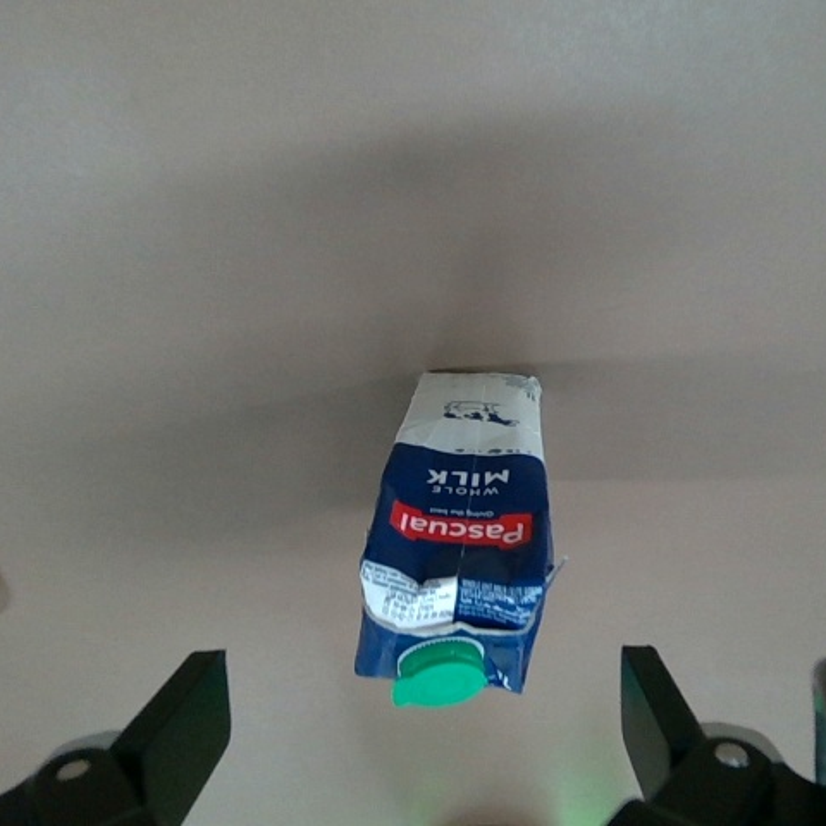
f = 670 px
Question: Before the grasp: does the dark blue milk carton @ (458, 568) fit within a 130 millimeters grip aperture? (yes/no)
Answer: yes

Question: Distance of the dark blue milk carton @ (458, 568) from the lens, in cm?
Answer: The camera is 23.6 centimeters from the dark blue milk carton @ (458, 568).

